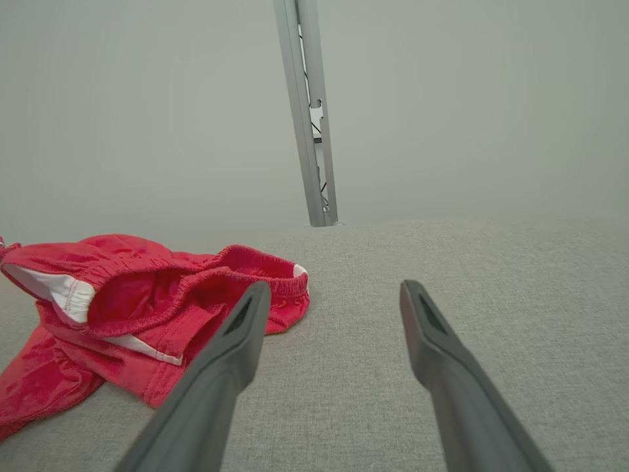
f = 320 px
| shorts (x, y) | (x=128, y=295) |
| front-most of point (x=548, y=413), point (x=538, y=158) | Point (x=548, y=413). |
